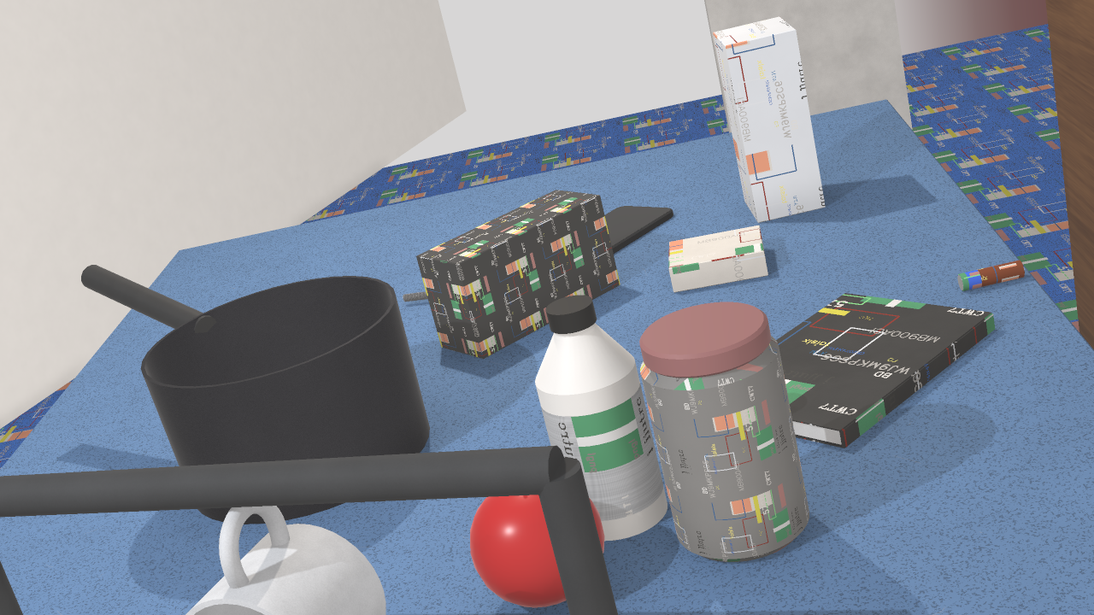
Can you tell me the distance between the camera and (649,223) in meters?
1.454

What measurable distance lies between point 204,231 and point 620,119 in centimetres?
174.6

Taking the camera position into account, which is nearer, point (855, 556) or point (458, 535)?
point (855, 556)

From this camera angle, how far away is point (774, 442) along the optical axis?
82.9 cm

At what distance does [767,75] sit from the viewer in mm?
1352

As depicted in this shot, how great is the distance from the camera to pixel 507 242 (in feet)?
4.065

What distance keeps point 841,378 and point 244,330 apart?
1.615ft

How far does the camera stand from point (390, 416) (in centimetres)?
106.0

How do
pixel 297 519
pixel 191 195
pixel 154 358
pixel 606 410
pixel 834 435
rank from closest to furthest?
pixel 606 410 → pixel 834 435 → pixel 297 519 → pixel 154 358 → pixel 191 195

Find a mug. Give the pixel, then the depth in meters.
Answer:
(291,572), 0.738 meters

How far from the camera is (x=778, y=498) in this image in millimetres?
839

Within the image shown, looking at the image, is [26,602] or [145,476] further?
[26,602]

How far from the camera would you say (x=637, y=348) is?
118.5 centimetres

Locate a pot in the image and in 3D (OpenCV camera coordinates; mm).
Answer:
[289, 403], at (-183, 68, 1008)

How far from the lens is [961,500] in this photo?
2.828ft

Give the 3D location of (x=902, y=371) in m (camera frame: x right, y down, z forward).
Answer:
(0.252, 0.045, 1.007)

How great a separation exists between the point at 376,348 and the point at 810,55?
1.493 metres

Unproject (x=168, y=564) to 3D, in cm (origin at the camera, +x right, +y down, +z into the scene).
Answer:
(-27.1, 18.4, 102.0)

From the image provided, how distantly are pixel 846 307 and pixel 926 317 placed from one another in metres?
0.072
